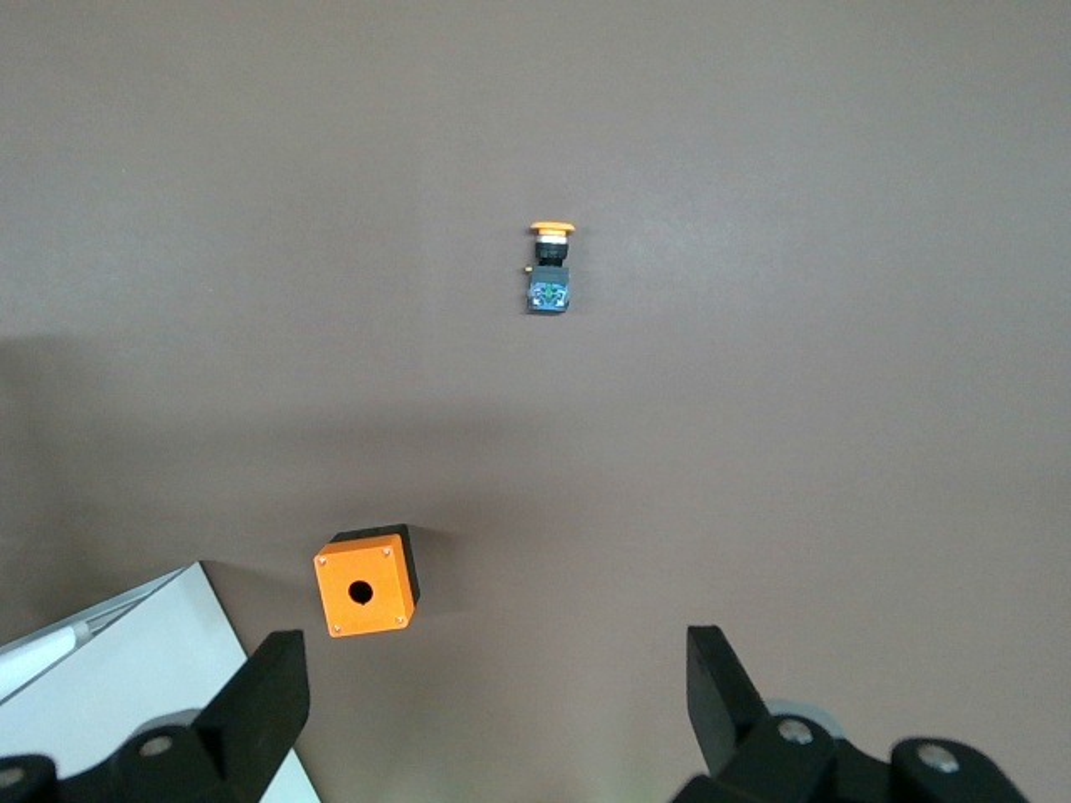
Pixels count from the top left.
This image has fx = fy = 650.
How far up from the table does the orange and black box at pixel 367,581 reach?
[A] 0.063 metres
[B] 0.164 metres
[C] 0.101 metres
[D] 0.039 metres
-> [A] 0.063 metres
